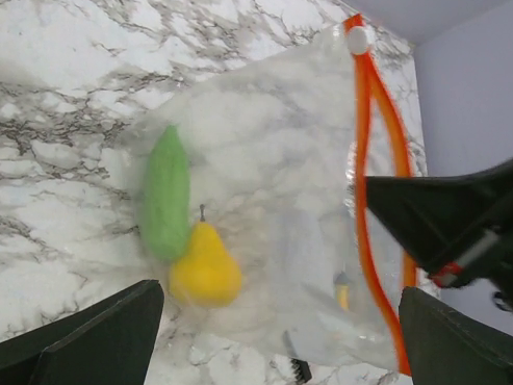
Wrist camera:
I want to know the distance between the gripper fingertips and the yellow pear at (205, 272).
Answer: 26.3cm
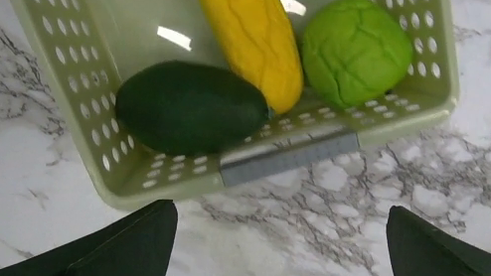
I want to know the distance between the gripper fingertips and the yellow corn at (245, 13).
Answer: 13.3cm
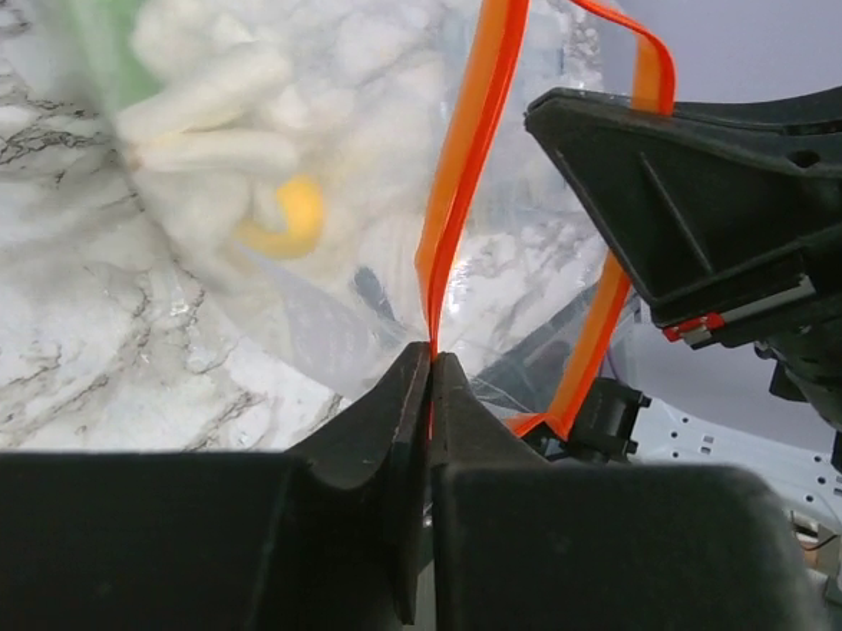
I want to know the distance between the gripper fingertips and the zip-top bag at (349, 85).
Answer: 34.4cm
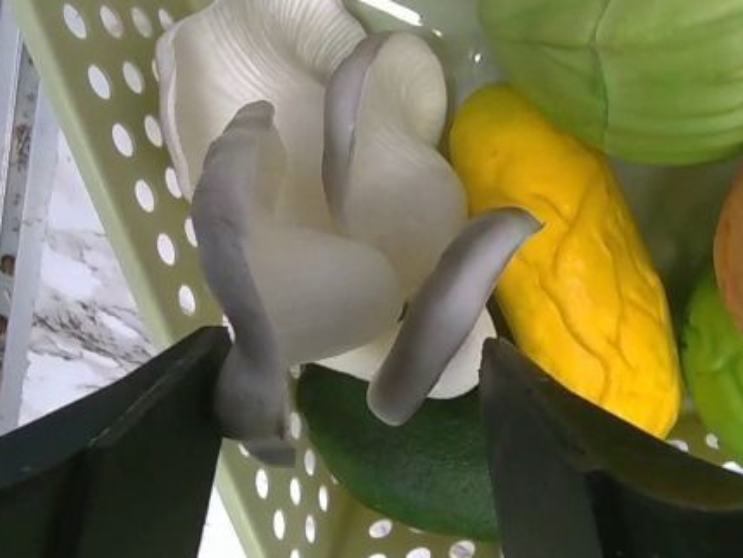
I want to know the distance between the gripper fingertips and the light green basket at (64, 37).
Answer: 10.0cm
